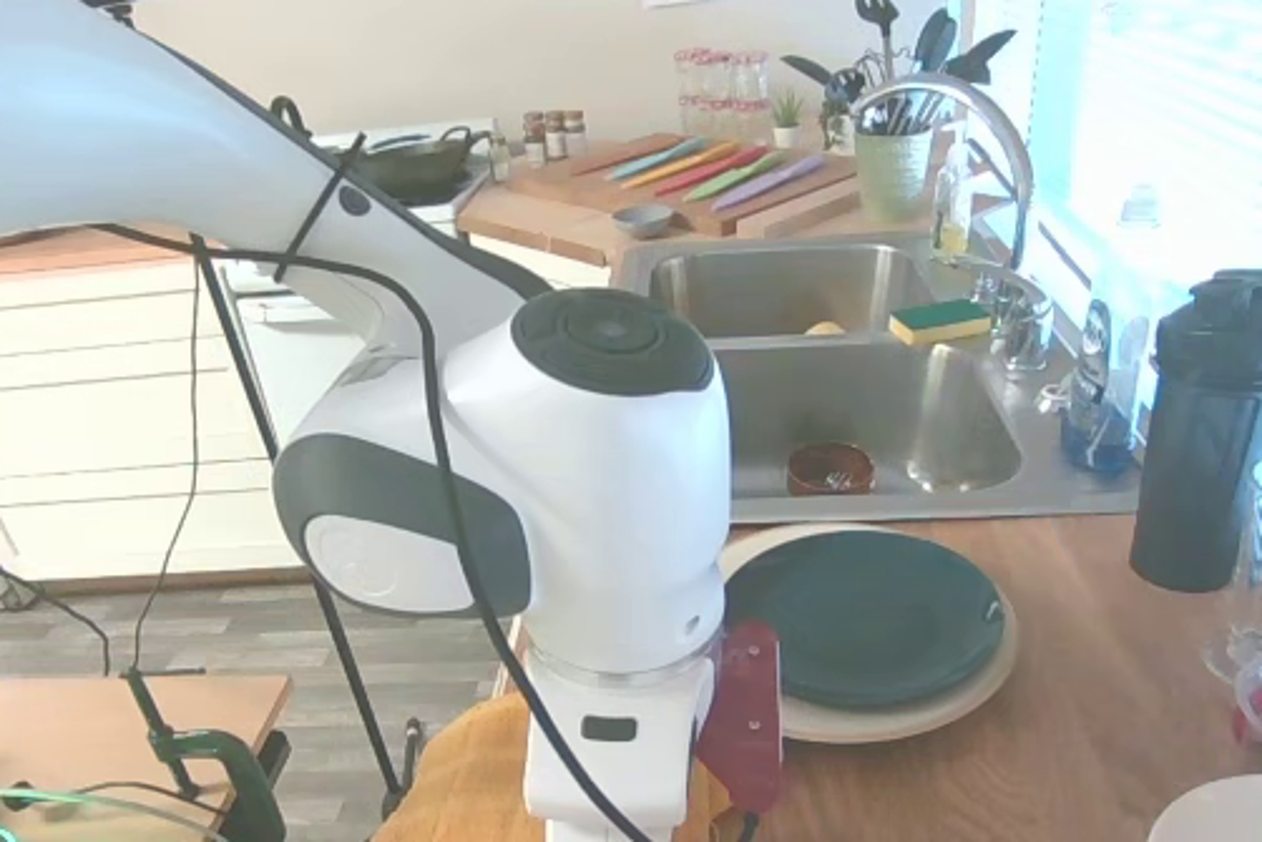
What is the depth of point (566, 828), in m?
0.389
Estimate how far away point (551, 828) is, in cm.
38.9
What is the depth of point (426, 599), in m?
0.367
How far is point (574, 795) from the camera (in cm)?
37.4
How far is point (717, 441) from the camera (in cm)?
34.2
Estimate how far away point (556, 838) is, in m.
0.388
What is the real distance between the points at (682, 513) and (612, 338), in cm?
6.6
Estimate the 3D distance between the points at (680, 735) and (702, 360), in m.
0.148
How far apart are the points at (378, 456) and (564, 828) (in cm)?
16.5
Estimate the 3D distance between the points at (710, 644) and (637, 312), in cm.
14.0
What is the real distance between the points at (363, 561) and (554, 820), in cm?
12.9
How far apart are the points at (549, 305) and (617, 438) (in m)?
0.058
